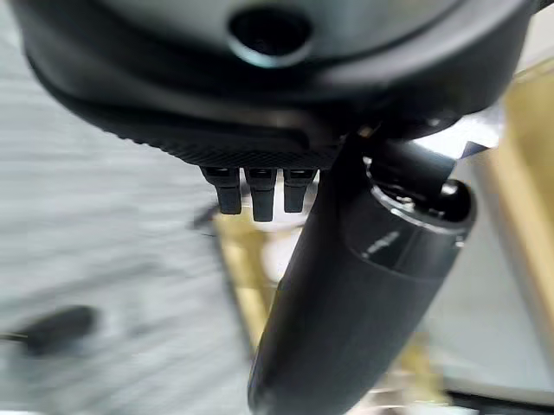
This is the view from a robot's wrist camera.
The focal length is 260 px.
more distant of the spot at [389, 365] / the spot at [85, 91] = the spot at [389, 365]
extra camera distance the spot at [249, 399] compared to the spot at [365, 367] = 34 mm
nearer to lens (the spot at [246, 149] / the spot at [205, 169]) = the spot at [246, 149]
